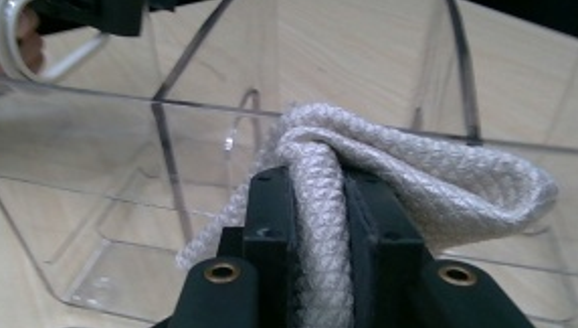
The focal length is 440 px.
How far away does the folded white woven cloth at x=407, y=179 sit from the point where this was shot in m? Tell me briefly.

Around 0.100 m.

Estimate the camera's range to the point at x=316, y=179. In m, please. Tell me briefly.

Roughly 0.096 m.

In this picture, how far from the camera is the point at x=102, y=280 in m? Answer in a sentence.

It's roughly 0.217 m from the lens.

